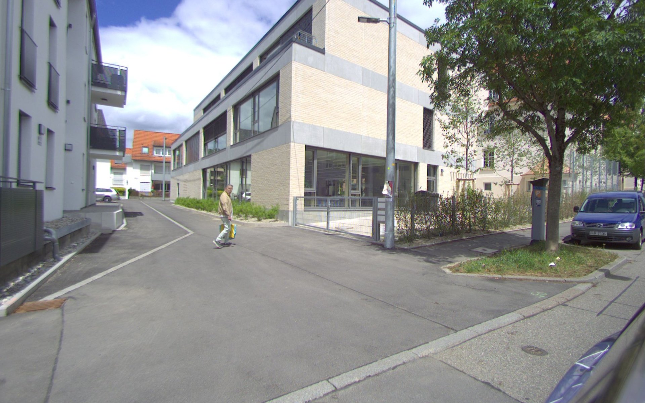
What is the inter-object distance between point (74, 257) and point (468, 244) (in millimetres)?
9894

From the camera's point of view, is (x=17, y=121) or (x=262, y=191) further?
(x=262, y=191)

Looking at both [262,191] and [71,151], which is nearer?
[71,151]

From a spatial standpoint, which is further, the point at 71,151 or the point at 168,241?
the point at 71,151

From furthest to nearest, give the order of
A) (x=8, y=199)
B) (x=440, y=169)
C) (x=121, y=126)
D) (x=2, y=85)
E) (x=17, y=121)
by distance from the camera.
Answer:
(x=440, y=169), (x=121, y=126), (x=17, y=121), (x=2, y=85), (x=8, y=199)

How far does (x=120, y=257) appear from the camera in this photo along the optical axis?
7457mm

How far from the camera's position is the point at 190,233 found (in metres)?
12.2

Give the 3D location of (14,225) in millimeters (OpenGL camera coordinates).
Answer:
(-4292, -377, -4720)

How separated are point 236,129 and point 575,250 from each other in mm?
19305

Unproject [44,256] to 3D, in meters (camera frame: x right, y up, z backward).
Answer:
(-5.26, -1.08, -6.42)

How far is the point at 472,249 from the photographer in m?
8.89

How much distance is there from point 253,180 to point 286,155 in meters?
4.18

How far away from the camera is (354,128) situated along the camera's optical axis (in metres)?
17.4

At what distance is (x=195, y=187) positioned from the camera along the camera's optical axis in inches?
1238

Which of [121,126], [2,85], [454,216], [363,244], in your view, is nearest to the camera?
[2,85]

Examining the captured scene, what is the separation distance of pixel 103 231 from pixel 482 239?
41.2ft

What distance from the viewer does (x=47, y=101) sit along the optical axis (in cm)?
904

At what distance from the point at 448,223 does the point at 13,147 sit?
447 inches

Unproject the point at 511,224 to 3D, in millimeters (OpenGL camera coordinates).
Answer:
(8339, -1102, -14381)

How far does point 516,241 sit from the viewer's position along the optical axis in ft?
34.2

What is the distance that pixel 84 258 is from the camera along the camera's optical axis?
721 cm

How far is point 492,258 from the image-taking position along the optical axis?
7.39 m

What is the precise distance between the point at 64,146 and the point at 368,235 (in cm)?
1009
